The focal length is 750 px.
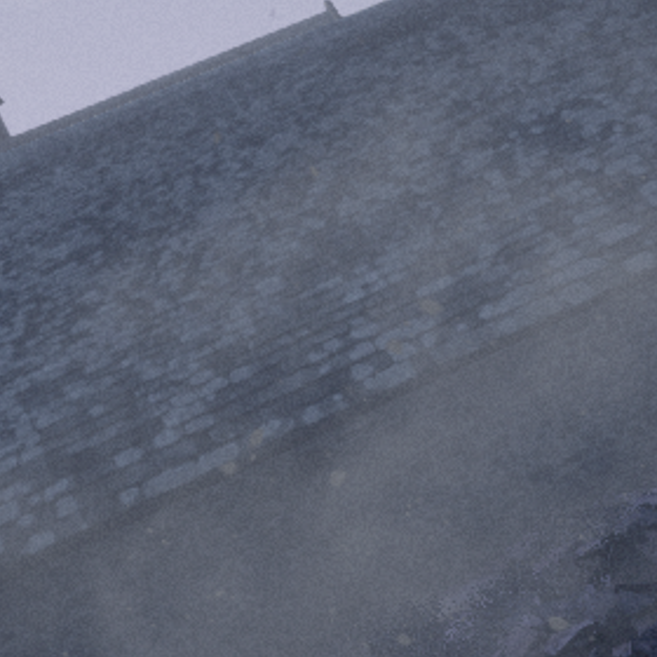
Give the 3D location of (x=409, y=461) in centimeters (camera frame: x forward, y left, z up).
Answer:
(979, -111, -180)

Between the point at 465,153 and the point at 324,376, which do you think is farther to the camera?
the point at 465,153

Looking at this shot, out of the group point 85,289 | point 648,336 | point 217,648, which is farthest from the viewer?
point 85,289

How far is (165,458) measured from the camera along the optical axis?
9677mm

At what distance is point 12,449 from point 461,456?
5989mm

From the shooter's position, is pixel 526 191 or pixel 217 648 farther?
pixel 526 191

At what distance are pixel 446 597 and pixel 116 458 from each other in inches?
185

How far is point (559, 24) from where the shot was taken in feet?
47.3

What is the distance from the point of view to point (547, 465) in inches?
393

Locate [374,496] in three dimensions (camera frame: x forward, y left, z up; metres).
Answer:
(9.72, -0.63, -2.25)

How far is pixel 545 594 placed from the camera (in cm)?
796

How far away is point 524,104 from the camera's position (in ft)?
42.7

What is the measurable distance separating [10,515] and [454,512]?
568 cm

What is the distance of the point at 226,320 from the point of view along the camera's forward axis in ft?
36.5

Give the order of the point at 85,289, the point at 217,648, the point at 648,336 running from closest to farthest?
the point at 217,648
the point at 648,336
the point at 85,289

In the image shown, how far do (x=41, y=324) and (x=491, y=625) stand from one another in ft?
26.5

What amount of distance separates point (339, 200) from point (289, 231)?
0.95 meters

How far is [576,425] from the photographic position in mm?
10029

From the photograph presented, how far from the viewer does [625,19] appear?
554 inches

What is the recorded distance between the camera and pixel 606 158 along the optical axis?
38.3 ft

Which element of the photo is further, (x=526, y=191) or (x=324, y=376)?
(x=526, y=191)

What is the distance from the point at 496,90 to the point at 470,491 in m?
7.27

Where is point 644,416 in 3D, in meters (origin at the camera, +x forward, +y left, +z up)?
(10.14, -4.48, -1.26)
